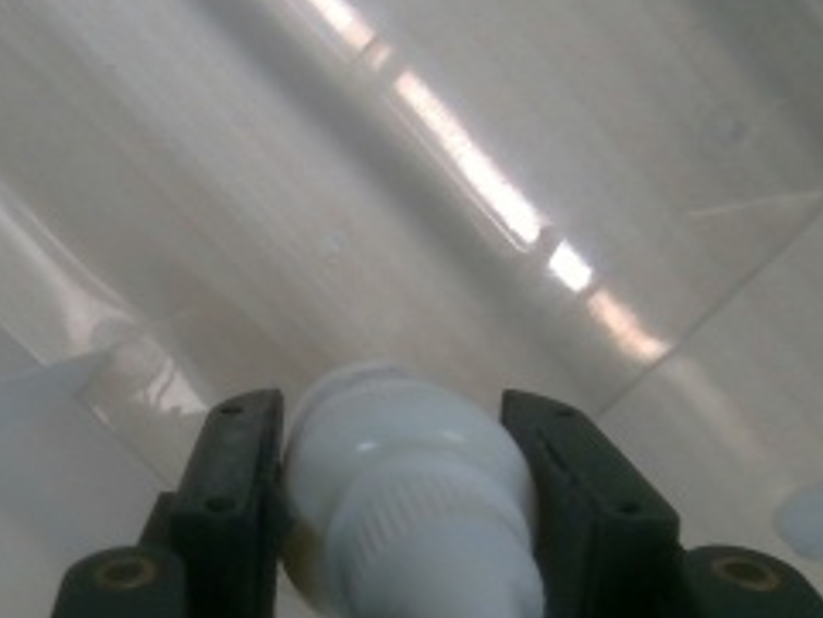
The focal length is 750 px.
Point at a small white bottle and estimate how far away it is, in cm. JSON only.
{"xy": [408, 479], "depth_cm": 7.6}
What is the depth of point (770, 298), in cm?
17.1
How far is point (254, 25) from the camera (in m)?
0.16
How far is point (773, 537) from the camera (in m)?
0.18
